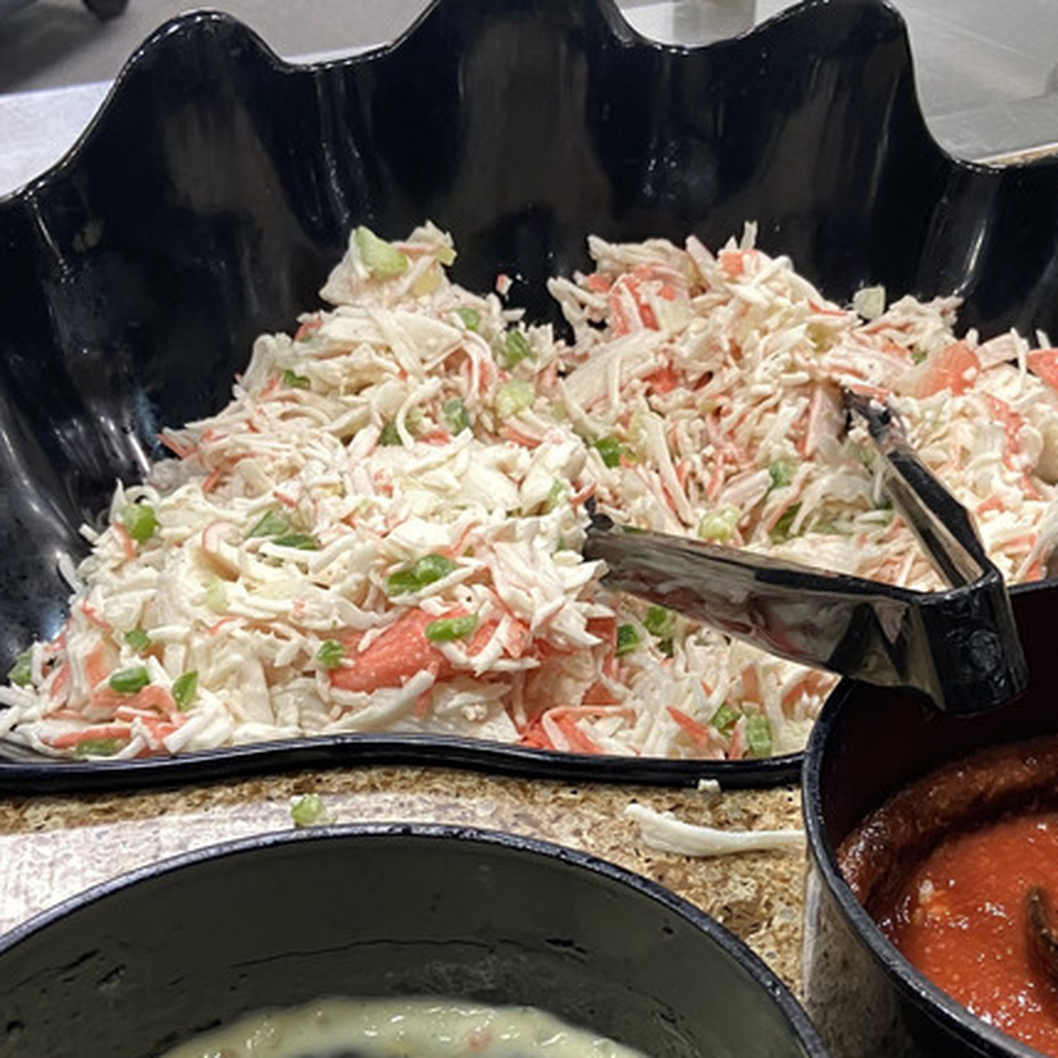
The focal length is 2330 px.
Need depth of point [950, 903] from the camera. Report lengths in mm.
Its depth is about 571 millimeters.
What depth does the camera see the metal serving tong located at [847, 605] at? Report lengths in mm.
Its depth is about 583 millimeters.
What's the extra depth of point [731, 676] beyond point [16, 802]? Report lengths in mm.
Something like 118 millimeters.
Is point [186, 672] less than 600 millimeters out from the lens?
No
distance point [186, 672] and the metal serving tong located at [847, 605]
Report lengths in mm.
About 263 millimeters apart.
